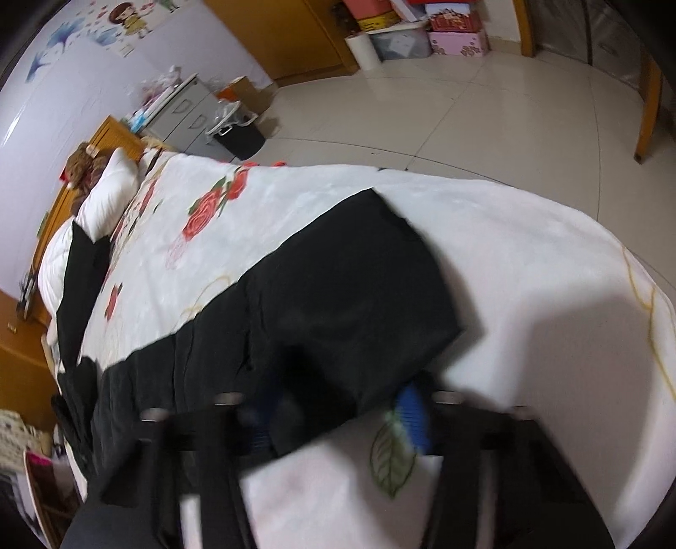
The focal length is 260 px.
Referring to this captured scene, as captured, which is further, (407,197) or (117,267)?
(117,267)

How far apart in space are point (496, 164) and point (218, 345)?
78.4 cm

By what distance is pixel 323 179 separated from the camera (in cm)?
20.6

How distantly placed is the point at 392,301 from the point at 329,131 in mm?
1102

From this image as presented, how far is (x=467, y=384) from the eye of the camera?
85 millimetres

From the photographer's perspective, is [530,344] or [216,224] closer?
[530,344]

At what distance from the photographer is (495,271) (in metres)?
0.095

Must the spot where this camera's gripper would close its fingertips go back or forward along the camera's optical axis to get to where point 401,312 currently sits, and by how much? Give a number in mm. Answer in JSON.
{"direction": "back", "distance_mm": 31}

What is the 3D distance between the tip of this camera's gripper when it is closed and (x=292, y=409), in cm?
3.6

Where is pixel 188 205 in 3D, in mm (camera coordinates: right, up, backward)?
(-256, 134, -381)

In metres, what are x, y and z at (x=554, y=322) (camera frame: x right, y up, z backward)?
(0.084, -0.015, -0.073)

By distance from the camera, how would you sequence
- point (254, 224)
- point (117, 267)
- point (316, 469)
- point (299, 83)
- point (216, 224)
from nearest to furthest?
point (316, 469) < point (254, 224) < point (216, 224) < point (117, 267) < point (299, 83)

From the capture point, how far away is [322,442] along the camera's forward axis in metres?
0.107

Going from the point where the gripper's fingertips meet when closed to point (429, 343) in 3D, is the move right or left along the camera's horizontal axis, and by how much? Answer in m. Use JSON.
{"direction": "right", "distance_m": 0.032}

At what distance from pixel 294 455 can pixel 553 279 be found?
0.146 metres

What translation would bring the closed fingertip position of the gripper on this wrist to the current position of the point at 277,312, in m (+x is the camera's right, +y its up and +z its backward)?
(-0.034, 0.021, -0.010)

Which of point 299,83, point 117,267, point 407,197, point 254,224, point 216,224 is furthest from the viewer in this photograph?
point 299,83

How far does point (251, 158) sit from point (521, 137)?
1203mm

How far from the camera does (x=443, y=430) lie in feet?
0.211

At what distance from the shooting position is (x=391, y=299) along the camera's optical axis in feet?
0.337

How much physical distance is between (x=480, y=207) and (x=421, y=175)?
2.14 inches

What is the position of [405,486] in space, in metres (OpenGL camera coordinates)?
(0.028, -0.082, -0.079)

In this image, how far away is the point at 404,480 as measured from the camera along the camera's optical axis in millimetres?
80

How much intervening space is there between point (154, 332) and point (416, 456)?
13.09 inches

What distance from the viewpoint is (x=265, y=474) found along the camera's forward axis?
0.376 ft

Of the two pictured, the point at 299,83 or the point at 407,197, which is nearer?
the point at 407,197

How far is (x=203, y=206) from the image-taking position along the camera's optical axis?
13.47 inches
